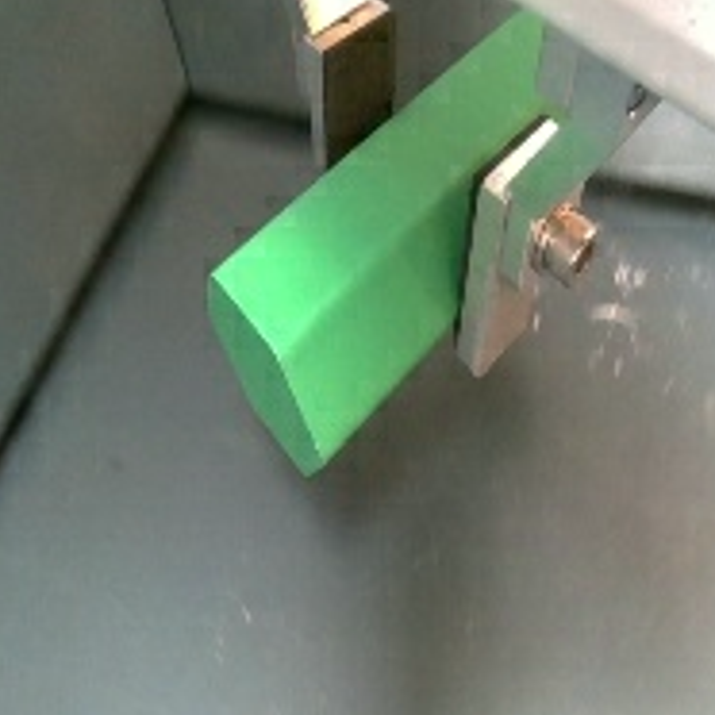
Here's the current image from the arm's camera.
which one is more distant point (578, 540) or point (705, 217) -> Of the pair point (578, 540) and point (705, 217), the one farther out is point (705, 217).
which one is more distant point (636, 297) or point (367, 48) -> Of the pair point (636, 297) and point (367, 48), the one farther out is point (636, 297).
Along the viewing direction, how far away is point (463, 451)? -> Looking through the camera, point (463, 451) is about 18 centimetres away.
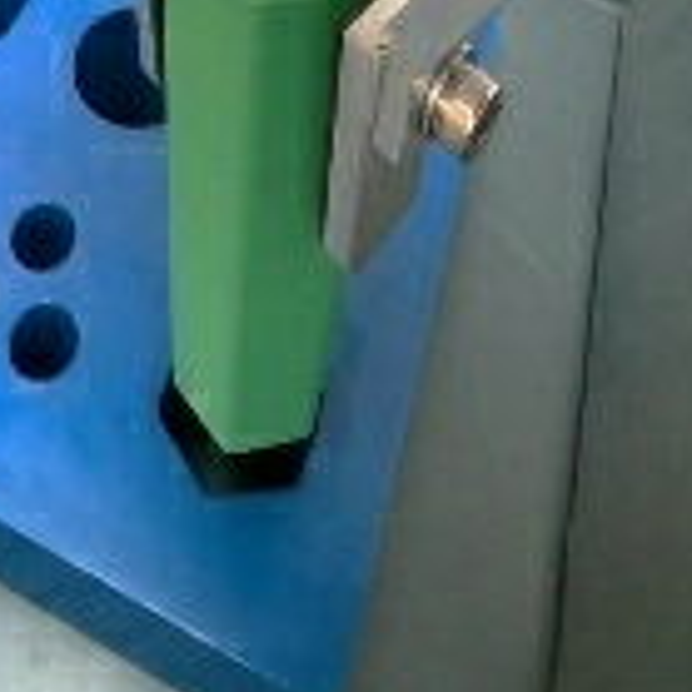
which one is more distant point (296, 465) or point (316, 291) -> Of the pair point (296, 465) and point (316, 291), the one farther out is point (296, 465).
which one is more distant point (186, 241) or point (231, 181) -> Of the pair point (186, 241) and point (231, 181), the one farther out is point (186, 241).
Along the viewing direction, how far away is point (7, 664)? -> Looking through the camera, point (7, 664) is about 21 centimetres away.
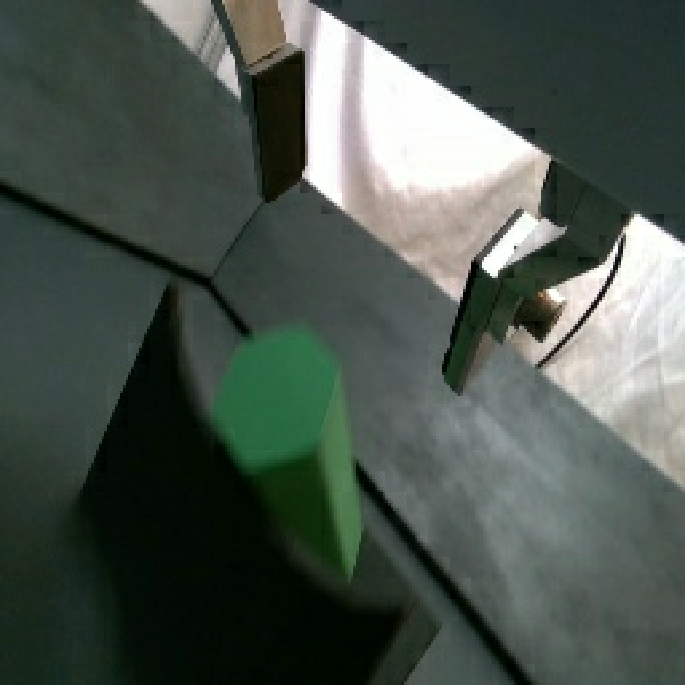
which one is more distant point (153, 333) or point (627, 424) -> Of the pair point (153, 333) and point (627, 424), the one farther out is point (627, 424).
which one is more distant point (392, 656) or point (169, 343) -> Of the pair point (392, 656) and point (169, 343), the one farther out is point (392, 656).
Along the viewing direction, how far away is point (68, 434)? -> Looking through the camera, point (68, 434) is about 19 centimetres away.
